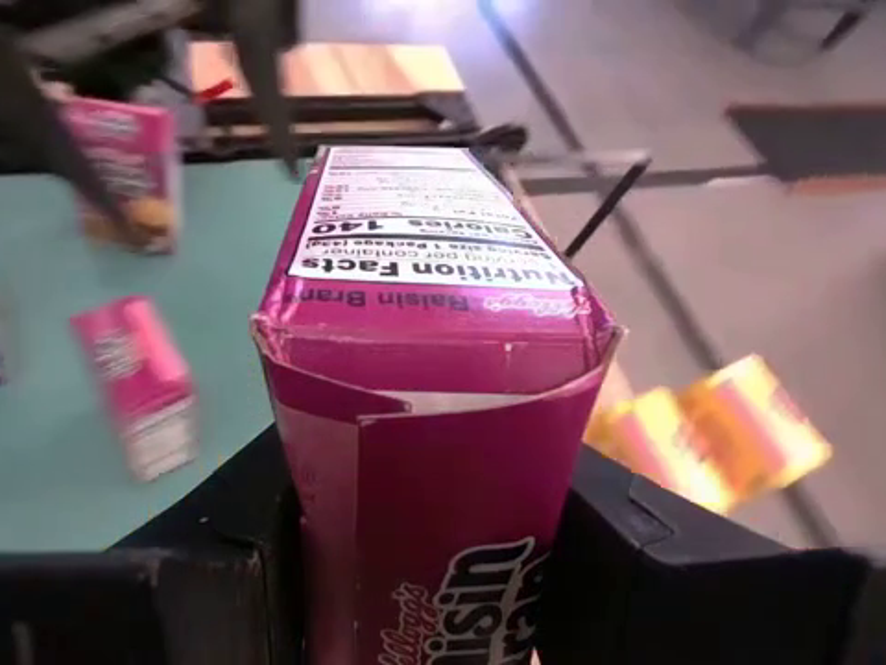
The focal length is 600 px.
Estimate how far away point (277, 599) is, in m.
0.068
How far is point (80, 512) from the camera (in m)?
0.392
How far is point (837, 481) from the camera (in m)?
1.564
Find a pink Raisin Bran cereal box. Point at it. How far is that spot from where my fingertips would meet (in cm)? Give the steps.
Where the fingertips would meet: at (422, 431), depth ≈ 10.9 cm
Pink Raisin Bran cereal box: at (436, 333), depth ≈ 5.9 cm
Ahead = object depth − fingertip depth = 5.9 − 10.9 = -5.0 cm
Right of the fingertips ≈ -0.4 cm
Down from the fingertips ≈ -1.8 cm
Total distance = √(ahead² + right² + down²) = √((-5.0)² + (-0.4)² + (-1.8)²) = 5.3 cm
